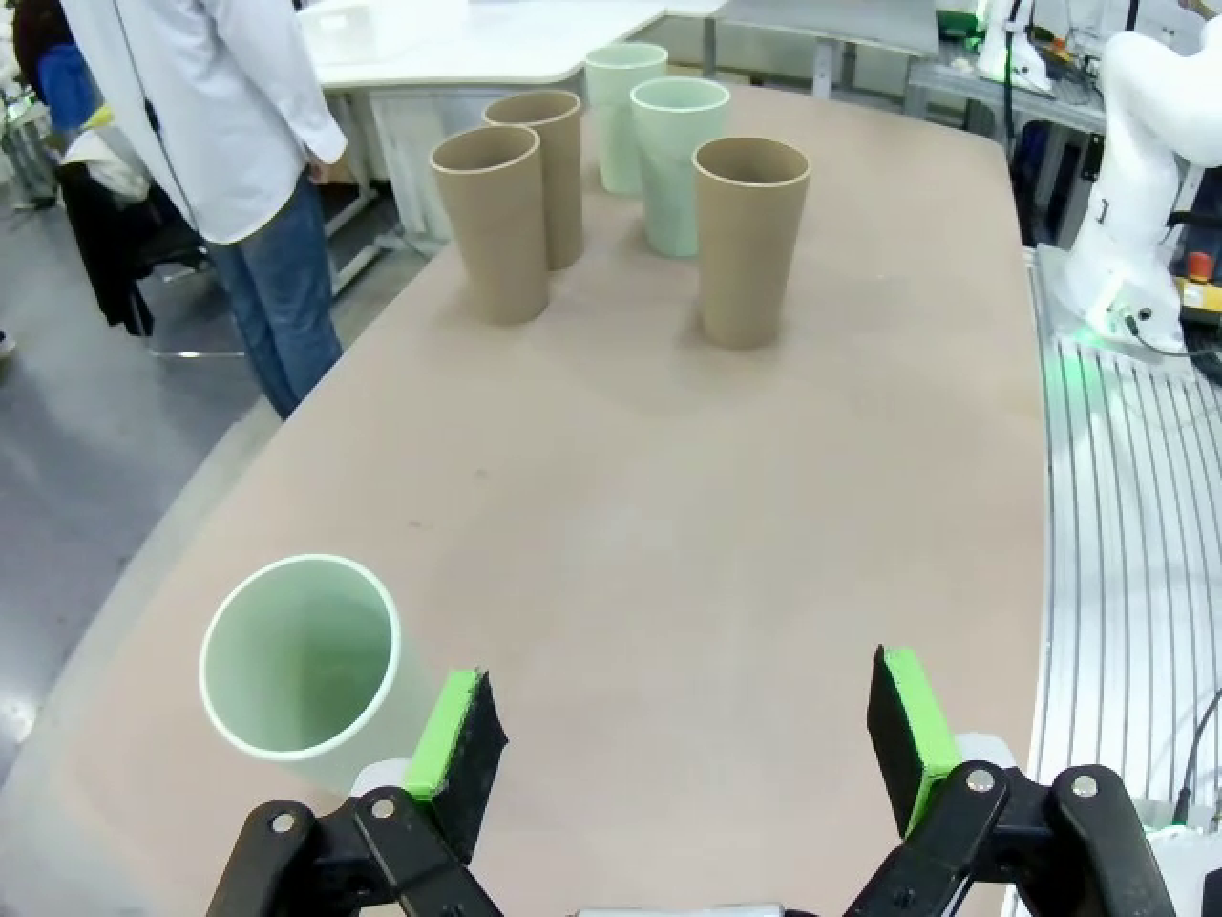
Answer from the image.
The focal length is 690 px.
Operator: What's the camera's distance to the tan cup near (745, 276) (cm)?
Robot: Looks like 50.5 centimeters.
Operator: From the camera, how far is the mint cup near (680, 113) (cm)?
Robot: Around 52.7 centimeters.
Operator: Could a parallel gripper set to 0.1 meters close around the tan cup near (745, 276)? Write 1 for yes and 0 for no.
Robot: 1
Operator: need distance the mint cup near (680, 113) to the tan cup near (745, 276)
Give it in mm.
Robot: Just about 160 millimeters.
